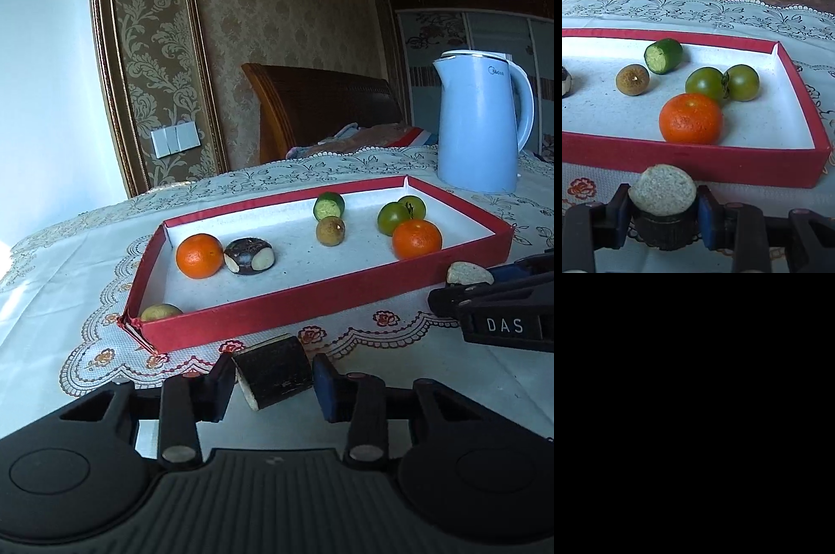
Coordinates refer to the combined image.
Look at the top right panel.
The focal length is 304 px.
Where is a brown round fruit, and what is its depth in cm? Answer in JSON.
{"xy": [631, 79], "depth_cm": 26.0}
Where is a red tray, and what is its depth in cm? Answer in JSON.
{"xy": [607, 151], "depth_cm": 18.1}
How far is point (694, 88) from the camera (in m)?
0.246
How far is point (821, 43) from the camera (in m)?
0.429
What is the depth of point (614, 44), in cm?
34.4
